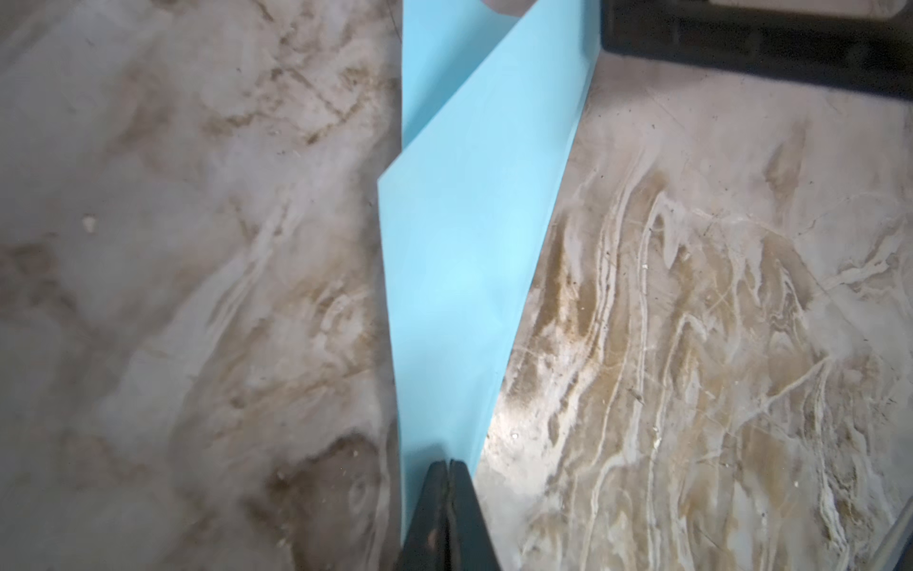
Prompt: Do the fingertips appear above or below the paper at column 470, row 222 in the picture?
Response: below

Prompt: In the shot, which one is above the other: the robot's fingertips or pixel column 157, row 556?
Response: the robot's fingertips

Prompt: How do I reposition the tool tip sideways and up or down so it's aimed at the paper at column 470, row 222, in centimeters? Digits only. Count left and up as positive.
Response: (-0.8, 6.3)

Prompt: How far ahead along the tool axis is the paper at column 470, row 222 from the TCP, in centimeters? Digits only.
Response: 3.9

